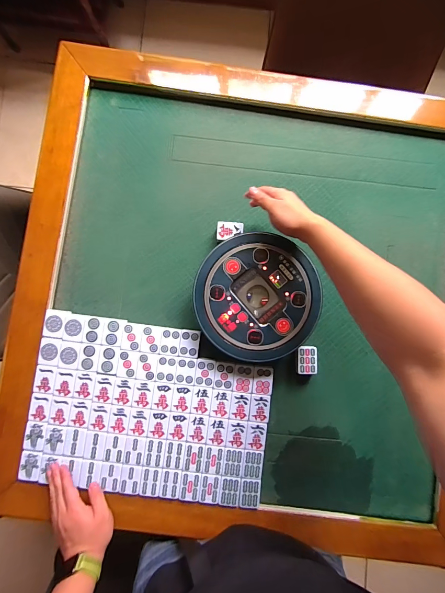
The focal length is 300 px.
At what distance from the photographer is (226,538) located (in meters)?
0.505

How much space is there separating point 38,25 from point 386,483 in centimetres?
191.4

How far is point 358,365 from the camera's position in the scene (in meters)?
0.590

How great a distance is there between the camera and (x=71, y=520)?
0.499 metres

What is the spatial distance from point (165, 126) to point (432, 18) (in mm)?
645

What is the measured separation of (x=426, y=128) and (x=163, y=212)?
571 millimetres

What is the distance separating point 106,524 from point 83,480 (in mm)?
91

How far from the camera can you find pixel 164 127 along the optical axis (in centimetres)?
61.7

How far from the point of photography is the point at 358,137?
2.022 feet

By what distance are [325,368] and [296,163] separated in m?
0.422

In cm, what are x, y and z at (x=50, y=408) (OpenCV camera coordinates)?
(-31.5, 20.6, 57.3)

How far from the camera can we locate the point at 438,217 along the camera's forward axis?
596 millimetres

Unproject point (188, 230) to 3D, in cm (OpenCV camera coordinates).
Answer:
(-6.7, -13.4, 60.8)

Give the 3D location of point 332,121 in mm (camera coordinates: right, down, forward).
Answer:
(231, -368, 612)

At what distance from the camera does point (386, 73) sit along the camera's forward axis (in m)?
0.750

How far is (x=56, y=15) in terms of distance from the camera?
120.8 centimetres

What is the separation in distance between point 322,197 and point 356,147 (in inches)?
5.37

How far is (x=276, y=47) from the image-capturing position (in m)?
0.727

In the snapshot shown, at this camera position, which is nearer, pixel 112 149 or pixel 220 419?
pixel 220 419
